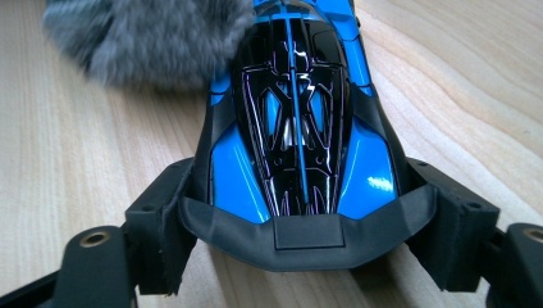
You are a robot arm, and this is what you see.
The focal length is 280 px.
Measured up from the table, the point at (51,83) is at 0.0cm.
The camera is 10.8cm above the table.
